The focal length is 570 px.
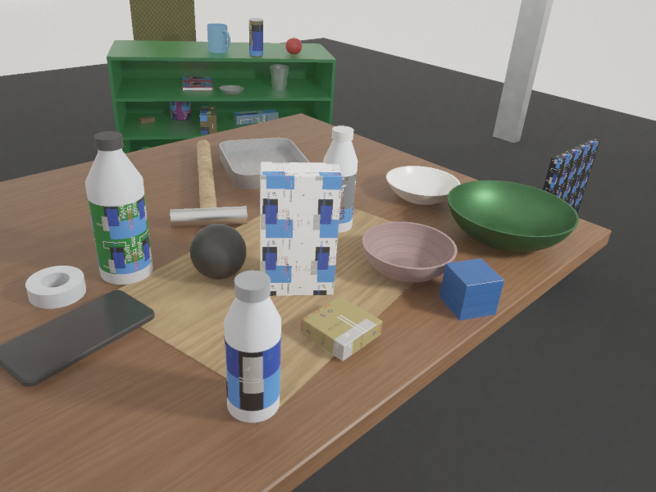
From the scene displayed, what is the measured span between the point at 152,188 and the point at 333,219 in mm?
426

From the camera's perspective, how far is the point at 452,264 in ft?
2.282

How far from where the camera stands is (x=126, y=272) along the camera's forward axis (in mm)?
696

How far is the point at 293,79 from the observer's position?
249.3cm

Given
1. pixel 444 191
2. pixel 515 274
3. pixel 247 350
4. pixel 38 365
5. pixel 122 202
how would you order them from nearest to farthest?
pixel 247 350 → pixel 38 365 → pixel 122 202 → pixel 515 274 → pixel 444 191

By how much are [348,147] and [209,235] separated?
0.240 metres

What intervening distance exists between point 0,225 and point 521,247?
73.9 cm

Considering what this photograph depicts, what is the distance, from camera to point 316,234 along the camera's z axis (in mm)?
663

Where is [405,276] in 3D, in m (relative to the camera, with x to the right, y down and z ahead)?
(0.097, 0.038, 0.707)

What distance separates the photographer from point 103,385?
0.556 meters

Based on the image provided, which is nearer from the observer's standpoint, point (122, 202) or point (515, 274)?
point (122, 202)

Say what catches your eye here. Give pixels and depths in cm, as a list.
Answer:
- bottle [118, 213]: 65.5 cm
- bowl [421, 184]: 101.2 cm
- box [299, 226]: 65.5 cm

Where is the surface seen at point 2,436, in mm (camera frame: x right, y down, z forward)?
(-285, 167, 497)

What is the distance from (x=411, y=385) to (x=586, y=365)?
60.33 inches

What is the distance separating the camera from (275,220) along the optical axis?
0.648 m

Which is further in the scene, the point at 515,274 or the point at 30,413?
the point at 515,274

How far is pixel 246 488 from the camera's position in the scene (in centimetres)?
46.6

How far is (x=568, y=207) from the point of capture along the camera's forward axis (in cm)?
86.0
